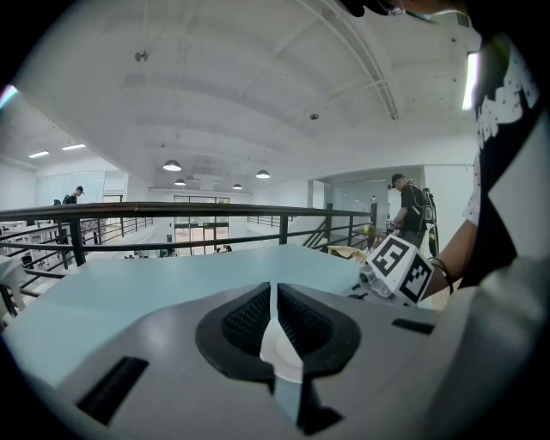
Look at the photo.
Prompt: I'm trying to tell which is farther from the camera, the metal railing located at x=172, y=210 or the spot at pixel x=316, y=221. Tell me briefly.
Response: My answer is the spot at pixel x=316, y=221.

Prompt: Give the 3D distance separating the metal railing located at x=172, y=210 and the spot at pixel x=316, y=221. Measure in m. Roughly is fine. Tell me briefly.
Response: Roughly 3.7m.

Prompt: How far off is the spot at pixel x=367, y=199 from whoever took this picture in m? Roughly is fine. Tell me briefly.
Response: Somewhere near 4.2m.

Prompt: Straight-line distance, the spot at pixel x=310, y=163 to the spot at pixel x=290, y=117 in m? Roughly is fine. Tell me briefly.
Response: approx 1.8m

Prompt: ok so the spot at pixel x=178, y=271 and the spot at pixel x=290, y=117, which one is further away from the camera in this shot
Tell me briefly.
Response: The spot at pixel x=290, y=117 lies farther out.

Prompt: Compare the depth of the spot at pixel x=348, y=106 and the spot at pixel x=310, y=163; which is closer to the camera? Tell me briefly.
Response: The spot at pixel x=348, y=106.

